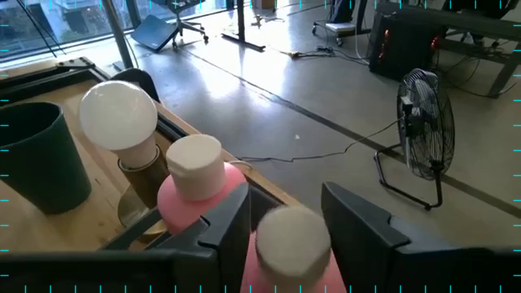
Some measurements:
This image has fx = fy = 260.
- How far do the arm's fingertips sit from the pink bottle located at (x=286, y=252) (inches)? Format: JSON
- {"answer_in": 1.3}
